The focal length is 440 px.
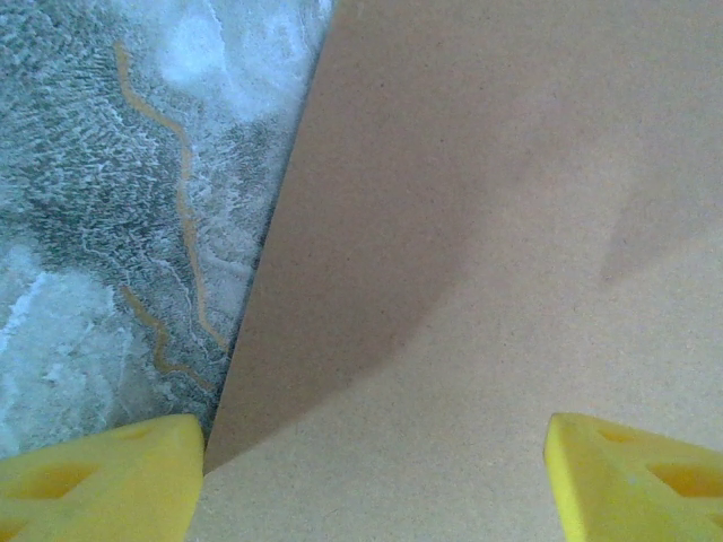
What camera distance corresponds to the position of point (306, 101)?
0.100 m

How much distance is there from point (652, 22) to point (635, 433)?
0.392ft

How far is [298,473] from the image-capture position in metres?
0.100

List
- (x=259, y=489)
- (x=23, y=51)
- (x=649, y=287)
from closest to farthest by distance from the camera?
(x=23, y=51), (x=259, y=489), (x=649, y=287)

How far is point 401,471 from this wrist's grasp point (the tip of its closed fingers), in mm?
22

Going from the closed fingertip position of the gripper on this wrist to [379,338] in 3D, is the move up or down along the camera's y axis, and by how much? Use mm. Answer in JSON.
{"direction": "up", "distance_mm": 19}

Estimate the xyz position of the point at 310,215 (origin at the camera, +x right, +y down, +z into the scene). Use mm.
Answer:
(-13, -13, 100)

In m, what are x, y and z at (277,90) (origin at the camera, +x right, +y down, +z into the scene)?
(-0.020, -0.040, 0.097)

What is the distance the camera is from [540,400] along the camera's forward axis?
0.388 feet

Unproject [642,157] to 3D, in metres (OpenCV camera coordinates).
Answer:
(0.079, -0.033, 0.126)

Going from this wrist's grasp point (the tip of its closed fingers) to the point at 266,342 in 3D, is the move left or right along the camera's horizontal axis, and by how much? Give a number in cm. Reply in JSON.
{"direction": "left", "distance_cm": 2.4}

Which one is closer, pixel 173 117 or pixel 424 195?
pixel 173 117

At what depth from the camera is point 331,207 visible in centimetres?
10.2

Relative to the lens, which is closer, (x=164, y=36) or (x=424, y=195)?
(x=164, y=36)

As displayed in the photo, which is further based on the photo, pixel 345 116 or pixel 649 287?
pixel 649 287

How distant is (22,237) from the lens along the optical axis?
7.7 cm

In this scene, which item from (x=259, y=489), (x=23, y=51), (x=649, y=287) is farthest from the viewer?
(x=649, y=287)

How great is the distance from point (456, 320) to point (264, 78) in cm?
7.2

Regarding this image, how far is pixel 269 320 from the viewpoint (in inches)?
3.85

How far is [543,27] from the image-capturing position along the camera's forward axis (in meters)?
0.119

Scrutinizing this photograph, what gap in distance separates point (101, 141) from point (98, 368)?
0.043m

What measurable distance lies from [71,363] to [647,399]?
14.4 cm

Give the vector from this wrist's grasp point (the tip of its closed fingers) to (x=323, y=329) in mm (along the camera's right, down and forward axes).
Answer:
(-11, -22, 9)

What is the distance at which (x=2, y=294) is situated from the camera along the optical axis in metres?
0.076

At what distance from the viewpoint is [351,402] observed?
10.4cm

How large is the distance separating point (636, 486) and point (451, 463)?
0.055m
